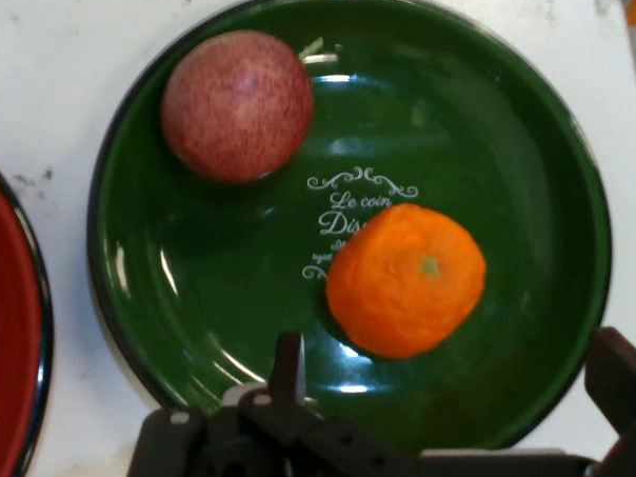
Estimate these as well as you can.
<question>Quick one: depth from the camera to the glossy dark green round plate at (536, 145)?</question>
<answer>0.314 m</answer>
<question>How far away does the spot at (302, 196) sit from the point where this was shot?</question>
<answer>0.305 m</answer>
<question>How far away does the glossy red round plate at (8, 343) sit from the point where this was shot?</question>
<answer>0.254 m</answer>
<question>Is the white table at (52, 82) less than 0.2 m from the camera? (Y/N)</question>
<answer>N</answer>
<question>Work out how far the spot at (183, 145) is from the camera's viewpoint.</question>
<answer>0.266 m</answer>
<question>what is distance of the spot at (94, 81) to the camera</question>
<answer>0.312 m</answer>
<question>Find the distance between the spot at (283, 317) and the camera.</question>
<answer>0.286 m</answer>
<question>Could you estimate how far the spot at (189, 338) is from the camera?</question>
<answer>0.273 m</answer>
